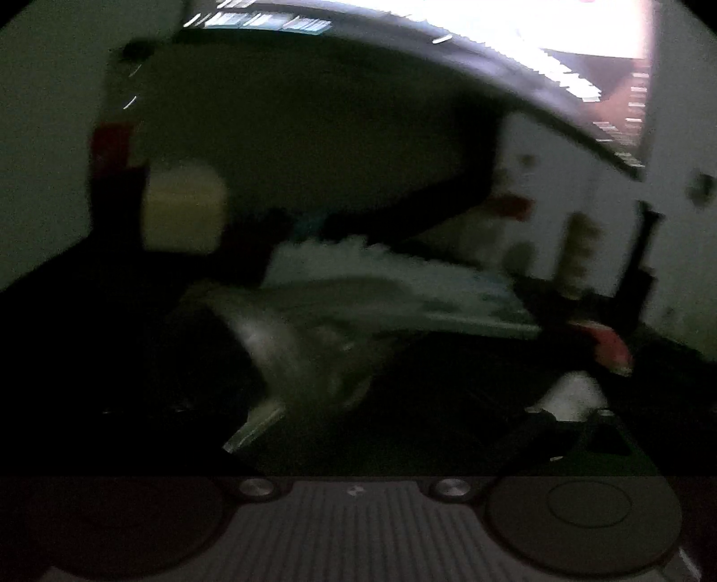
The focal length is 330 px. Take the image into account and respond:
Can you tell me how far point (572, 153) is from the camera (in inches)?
21.74

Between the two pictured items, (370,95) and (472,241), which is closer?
(370,95)

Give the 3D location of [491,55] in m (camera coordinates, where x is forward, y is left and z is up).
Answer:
(0.242, -0.137, 0.254)

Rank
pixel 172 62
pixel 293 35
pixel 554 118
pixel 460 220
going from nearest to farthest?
pixel 293 35, pixel 554 118, pixel 172 62, pixel 460 220

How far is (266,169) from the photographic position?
1.627 ft

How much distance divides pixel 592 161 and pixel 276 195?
2.248ft

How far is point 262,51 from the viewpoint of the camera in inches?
15.83

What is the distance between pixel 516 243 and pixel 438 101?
0.334 meters

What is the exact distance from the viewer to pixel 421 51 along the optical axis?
0.780ft

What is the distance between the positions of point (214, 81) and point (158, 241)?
287 millimetres

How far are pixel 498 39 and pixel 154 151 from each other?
0.527 meters

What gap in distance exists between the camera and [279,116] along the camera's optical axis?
18.09 inches

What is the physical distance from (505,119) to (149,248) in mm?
630

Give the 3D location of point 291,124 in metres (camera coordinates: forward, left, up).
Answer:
(0.469, 0.101, 0.292)

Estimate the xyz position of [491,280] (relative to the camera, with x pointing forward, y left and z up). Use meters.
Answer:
(0.430, -0.187, 0.037)

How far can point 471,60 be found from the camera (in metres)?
0.245

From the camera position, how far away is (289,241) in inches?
15.25

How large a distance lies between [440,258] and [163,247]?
458 millimetres

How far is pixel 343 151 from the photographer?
0.501m

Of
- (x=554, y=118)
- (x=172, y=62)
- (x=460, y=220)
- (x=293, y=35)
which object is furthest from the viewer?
(x=460, y=220)

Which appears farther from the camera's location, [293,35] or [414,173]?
[414,173]

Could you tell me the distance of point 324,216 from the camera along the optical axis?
45.9 cm

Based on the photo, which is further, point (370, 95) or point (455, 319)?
point (370, 95)
